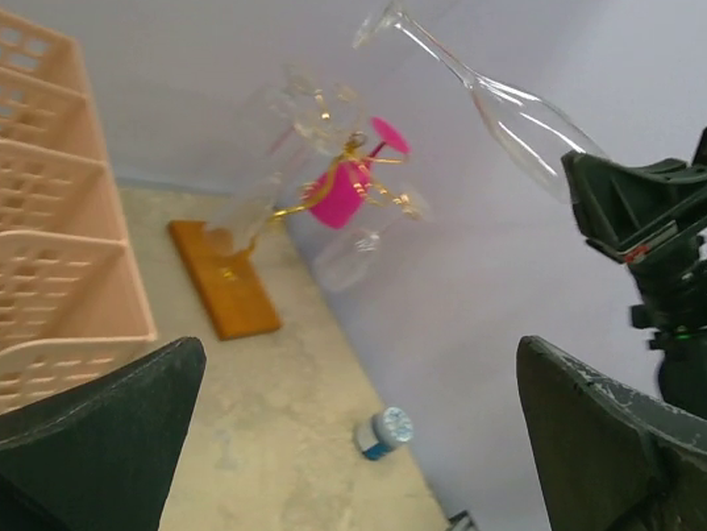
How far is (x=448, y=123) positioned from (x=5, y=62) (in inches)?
25.51

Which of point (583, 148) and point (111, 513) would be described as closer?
point (111, 513)

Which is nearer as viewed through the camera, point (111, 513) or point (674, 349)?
point (111, 513)

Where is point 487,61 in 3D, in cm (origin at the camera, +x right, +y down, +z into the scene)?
(23.4, -35.5, 87.2)

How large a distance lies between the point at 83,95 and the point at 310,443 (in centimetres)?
54.3

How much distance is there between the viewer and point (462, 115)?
887 millimetres

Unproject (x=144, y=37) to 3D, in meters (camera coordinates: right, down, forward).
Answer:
(-0.264, -0.289, 0.660)

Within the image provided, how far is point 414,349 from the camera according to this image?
37.05 inches

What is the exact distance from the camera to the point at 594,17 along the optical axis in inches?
30.40

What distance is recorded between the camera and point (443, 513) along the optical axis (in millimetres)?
875

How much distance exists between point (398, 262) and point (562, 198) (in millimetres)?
561

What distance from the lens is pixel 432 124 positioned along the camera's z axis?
92.1 cm

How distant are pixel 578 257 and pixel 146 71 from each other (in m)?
0.680

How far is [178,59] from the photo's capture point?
713 mm

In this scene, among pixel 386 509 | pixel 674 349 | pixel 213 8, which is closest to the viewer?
pixel 674 349

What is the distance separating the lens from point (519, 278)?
0.830 m

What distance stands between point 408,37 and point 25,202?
70.7 cm

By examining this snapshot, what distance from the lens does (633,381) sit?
0.733 metres

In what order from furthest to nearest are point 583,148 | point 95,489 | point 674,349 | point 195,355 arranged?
point 674,349 > point 583,148 > point 195,355 > point 95,489

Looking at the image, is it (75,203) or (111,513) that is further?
(75,203)

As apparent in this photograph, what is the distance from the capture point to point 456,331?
0.894 metres

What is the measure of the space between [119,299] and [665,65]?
0.782 metres

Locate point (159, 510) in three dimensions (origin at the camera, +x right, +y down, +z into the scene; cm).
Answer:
(-4.5, 5.7, 12.3)
